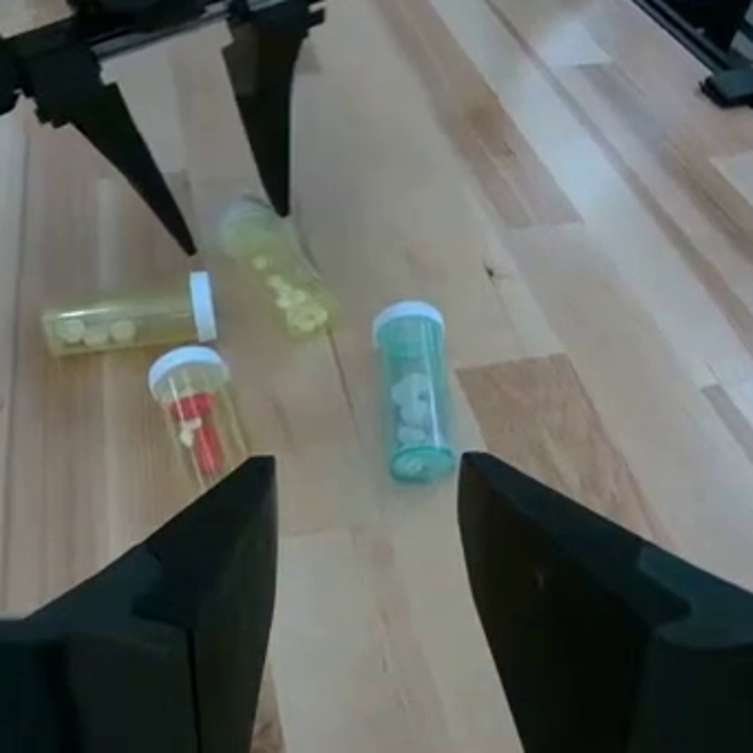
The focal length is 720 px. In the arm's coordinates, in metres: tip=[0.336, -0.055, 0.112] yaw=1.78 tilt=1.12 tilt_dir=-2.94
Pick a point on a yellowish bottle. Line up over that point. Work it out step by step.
Yellowish bottle: at (160, 319)
Going straight down, the gripper lands at: (341, 733)
Gap right in the image ~ -0.066 m
Gap up in the image ~ 0.138 m
Image right, in the arm's axes = (cos(yaw), sin(yaw)) = (cos(1.78), sin(1.78)) = (-0.208, 0.978)
Image up, in the arm's axes = (-sin(yaw), cos(yaw)) = (-0.978, -0.208)
Move = gap right * image right + gap up * image up = -0.066 * (-0.208, 0.978) + 0.138 * (-0.978, -0.208) = (-0.121, -0.093) m
New position = tip + move = (0.336, -0.055) + (-0.121, -0.093) = (0.215, -0.148) m
Length of the move = sqrt((-0.121)**2 + (-0.093)**2) = 0.153 m
Lined up before the move (within 0.02 m)? 0.153 >= 0.02, so no
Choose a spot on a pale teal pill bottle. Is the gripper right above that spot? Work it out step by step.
Pale teal pill bottle: at (409, 330)
Going straight down, the gripper lands at: (341, 733)
Gap right in the image ~ 0.027 m
Gap up in the image ~ 0.126 m
Image right, in the arm's axes = (cos(yaw), sin(yaw)) = (cos(1.78), sin(1.78)) = (-0.208, 0.978)
Image up, in the arm's axes = (-sin(yaw), cos(yaw)) = (-0.978, -0.208)
Move = gap right * image right + gap up * image up = 0.027 * (-0.208, 0.978) + 0.126 * (-0.978, -0.208) = (-0.129, 0.000) m
New position = tip + move = (0.336, -0.055) + (-0.129, 0.000) = (0.207, -0.055) m
Length of the move = sqrt((-0.129)**2 + 0.000**2) = 0.129 m
Lined up (within 0.02 m)? 0.129 >= 0.02, so no
